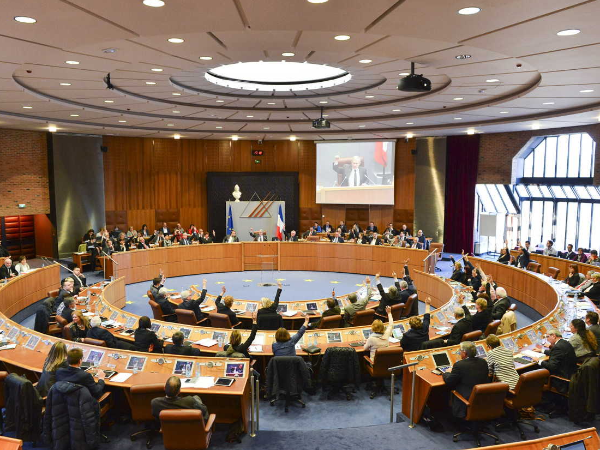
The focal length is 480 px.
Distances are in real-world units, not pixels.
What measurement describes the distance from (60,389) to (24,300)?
7152 millimetres

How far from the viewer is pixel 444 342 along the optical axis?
24.1ft

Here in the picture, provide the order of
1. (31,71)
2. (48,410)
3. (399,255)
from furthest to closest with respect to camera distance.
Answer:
(399,255), (31,71), (48,410)

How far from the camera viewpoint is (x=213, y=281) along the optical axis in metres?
14.7

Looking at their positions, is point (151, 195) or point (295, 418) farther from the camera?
point (151, 195)

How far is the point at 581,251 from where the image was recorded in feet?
43.4

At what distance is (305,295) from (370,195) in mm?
8052

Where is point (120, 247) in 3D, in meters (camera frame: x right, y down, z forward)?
(-5.79, 0.74, 15.20)

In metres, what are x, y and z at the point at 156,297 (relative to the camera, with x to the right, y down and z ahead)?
(-2.85, 1.44, 9.34)

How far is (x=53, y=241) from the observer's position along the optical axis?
17.1 metres

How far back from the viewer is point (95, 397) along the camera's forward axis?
5.19m

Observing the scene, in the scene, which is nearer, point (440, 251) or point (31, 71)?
point (31, 71)

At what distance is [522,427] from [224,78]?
310 inches

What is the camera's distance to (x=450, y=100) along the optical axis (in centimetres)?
1110

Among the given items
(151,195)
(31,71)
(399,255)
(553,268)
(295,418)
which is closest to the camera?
(295,418)

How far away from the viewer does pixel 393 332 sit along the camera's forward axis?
7.54 metres

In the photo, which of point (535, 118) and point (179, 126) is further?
point (179, 126)

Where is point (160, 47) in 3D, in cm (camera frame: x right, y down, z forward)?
(-187, -238, 636)

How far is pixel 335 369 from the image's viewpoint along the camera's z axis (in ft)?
21.5

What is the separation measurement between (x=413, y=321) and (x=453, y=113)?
764 cm

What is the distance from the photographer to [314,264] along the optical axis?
53.8ft

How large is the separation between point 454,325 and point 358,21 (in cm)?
477

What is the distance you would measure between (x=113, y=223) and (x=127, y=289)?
221 inches
